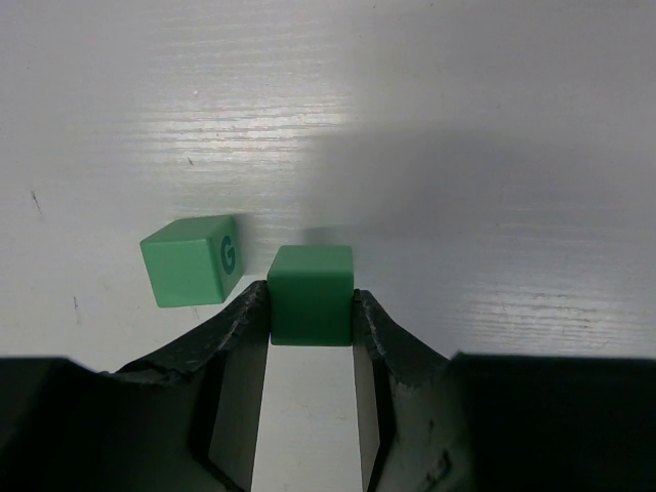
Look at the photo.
Depth of the G-marked green cube at [192, 262] from the viewer? Report lengths in cm. Answer in a sentence.

In camera coordinates, the G-marked green cube at [192, 262] has a depth of 15.7 cm.

Depth of the small green wooden cube at [311, 277] from the viewer? Report lengths in cm. Answer in a sentence.

In camera coordinates, the small green wooden cube at [311, 277] has a depth of 14.1 cm.

Depth of the white desk at [461, 133] from the viewer? Report lengths in cm. Answer in a sentence.

In camera coordinates, the white desk at [461, 133] has a depth of 16.0 cm.

